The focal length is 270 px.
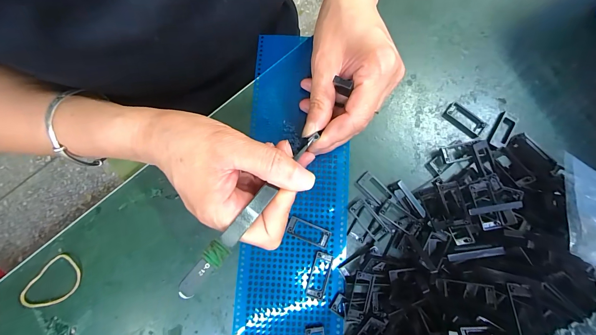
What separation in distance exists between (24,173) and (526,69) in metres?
1.411

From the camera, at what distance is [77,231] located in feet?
0.746

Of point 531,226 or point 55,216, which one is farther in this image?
point 55,216

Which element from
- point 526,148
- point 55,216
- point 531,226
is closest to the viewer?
point 531,226

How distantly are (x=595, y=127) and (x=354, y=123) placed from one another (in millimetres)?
244

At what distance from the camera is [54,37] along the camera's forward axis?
6.25 inches

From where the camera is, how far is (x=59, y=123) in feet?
0.676

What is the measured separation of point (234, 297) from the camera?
0.224 meters

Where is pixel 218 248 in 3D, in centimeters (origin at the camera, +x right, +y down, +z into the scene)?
(-4.5, 4.6, 15.5)

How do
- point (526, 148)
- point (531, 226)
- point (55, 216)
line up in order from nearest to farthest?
point (531, 226) < point (526, 148) < point (55, 216)

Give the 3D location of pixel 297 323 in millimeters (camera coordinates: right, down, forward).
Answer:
(0, 126, 221)

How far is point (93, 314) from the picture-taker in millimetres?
218

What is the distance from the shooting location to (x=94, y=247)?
22.6 centimetres

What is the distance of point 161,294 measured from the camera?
223mm

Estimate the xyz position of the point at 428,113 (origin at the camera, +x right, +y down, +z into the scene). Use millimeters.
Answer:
(120, -49, 253)

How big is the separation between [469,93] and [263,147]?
8.15 inches

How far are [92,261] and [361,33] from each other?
0.897 ft

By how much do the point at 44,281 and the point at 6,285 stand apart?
0.093 ft

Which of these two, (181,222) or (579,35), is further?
(579,35)

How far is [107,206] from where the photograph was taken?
23.2cm

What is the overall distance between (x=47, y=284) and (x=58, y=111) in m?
0.139

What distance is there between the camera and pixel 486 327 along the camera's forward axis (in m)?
0.175
